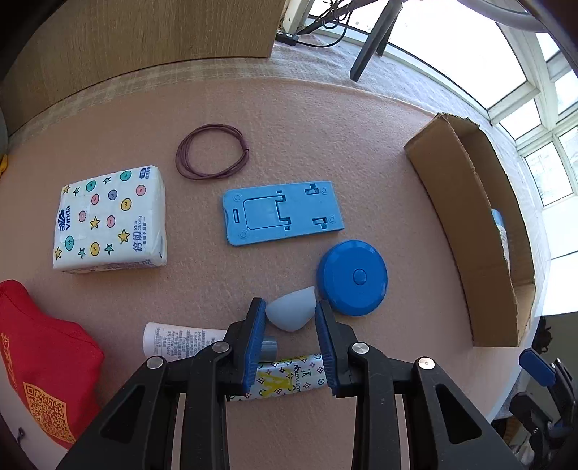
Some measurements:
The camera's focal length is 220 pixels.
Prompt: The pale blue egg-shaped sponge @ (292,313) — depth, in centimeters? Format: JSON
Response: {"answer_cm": 12.1}

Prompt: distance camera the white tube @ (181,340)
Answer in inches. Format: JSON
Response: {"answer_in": 3.9}

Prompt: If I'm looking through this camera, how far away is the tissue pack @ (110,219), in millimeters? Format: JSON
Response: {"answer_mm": 86}

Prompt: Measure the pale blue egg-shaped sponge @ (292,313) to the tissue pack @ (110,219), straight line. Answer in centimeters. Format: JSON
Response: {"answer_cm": 11.2}

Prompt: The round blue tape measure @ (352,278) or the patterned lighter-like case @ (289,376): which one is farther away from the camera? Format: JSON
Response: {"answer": "round blue tape measure"}

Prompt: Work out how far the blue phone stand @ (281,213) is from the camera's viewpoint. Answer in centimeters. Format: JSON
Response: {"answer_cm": 13.9}

